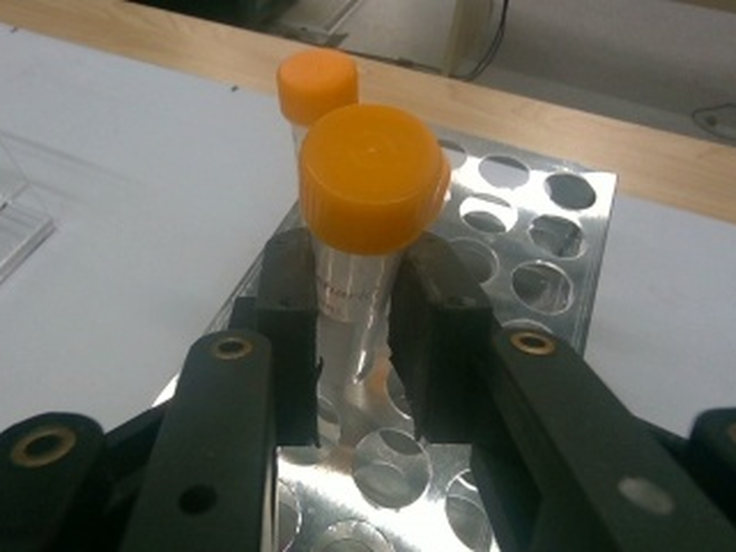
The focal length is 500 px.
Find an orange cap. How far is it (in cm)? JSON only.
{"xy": [373, 162], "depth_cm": 6.3}
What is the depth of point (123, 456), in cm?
6.1
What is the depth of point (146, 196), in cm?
28.2
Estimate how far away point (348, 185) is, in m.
0.06
